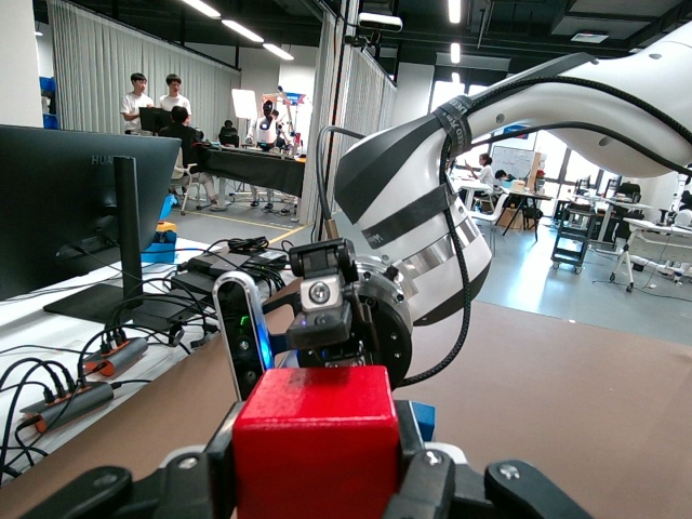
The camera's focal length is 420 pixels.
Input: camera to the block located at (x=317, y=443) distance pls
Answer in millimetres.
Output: I'd estimate 132 millimetres.
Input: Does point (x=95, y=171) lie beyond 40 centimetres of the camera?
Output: yes
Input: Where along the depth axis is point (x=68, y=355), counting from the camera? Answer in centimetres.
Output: Point (x=68, y=355) sits about 74.3 centimetres away.
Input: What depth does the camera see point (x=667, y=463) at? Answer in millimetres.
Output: Approximately 673 millimetres.
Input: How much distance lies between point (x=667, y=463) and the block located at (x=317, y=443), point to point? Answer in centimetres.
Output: It comes to 79.9 centimetres.
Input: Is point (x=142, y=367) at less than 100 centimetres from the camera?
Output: yes
